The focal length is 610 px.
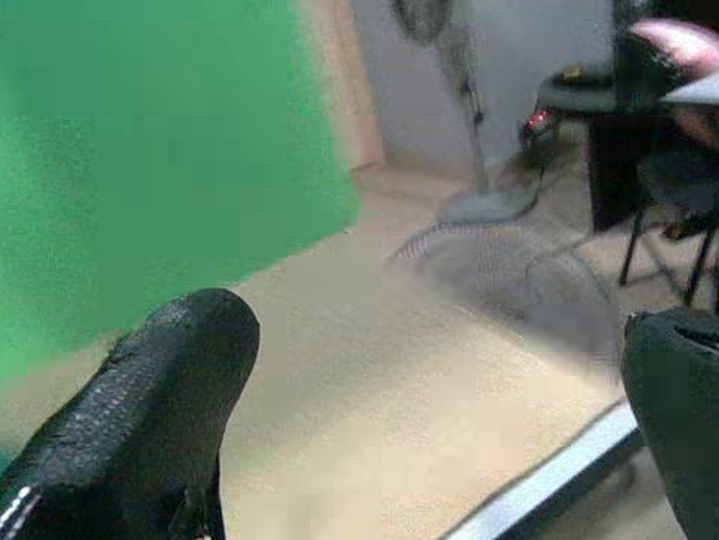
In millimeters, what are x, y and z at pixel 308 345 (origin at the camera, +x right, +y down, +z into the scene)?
(-34, 51, 409)

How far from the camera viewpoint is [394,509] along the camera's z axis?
272mm

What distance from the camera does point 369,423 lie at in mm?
325

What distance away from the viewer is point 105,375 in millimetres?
70

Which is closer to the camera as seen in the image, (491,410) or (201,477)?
(201,477)

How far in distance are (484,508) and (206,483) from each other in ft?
0.680

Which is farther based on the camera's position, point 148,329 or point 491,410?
point 491,410

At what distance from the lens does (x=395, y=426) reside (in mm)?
317

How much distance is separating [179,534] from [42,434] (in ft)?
0.070

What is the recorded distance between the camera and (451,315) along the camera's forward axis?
1.283 feet

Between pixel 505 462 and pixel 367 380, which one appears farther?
pixel 367 380

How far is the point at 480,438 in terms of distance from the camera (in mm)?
293

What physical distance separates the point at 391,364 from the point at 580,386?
11.2cm

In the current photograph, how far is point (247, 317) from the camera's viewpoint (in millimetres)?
102

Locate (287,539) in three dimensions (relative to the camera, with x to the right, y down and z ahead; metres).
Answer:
(-0.033, 0.123, 0.273)

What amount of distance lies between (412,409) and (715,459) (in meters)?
0.258

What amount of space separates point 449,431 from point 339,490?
6.2 centimetres

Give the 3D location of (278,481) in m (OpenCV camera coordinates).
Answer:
(-0.041, 0.107, 0.306)

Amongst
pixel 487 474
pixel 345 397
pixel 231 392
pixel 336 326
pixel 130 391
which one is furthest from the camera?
pixel 336 326

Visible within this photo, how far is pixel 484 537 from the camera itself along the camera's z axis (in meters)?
0.250

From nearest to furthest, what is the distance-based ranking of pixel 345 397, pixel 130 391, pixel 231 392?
pixel 130 391 → pixel 231 392 → pixel 345 397

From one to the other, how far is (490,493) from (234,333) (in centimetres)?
20.8

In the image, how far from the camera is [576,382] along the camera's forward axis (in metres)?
0.307
